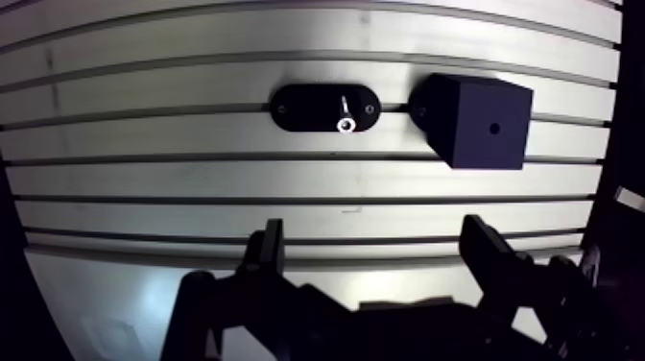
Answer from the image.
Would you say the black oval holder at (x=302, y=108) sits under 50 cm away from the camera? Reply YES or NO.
YES
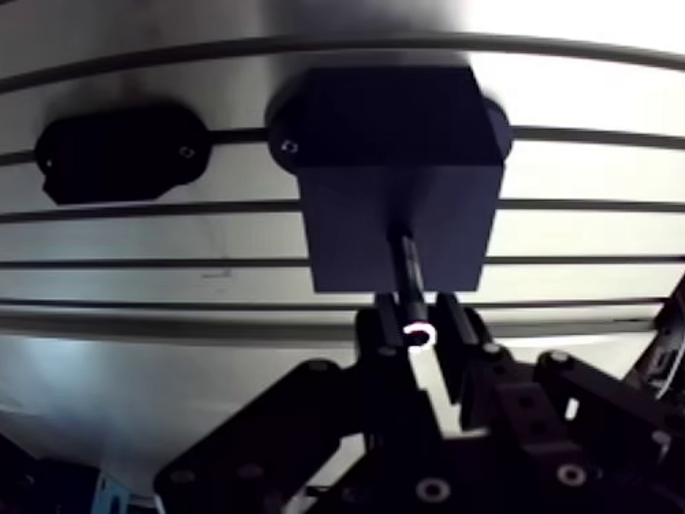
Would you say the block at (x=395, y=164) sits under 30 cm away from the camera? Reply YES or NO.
YES
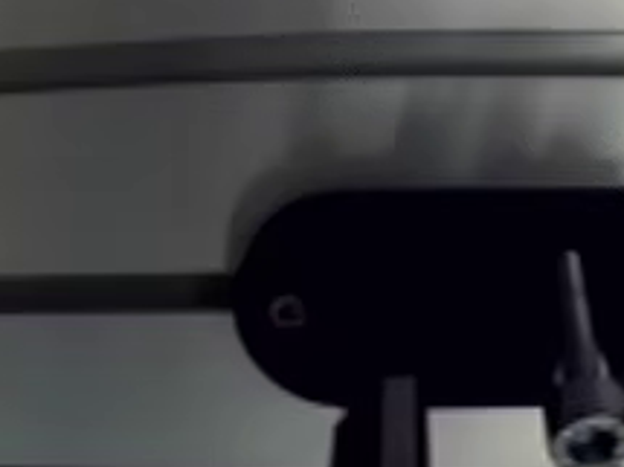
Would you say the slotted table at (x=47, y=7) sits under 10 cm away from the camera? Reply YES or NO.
NO
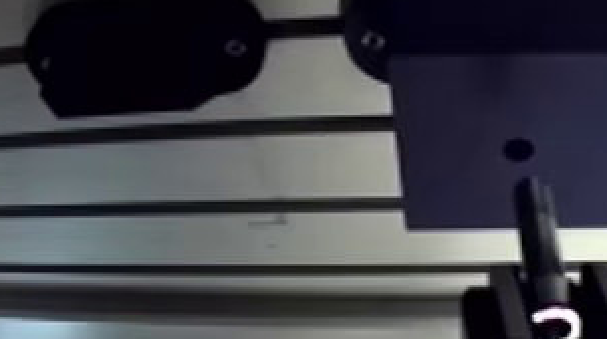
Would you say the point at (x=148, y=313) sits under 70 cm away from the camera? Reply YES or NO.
YES
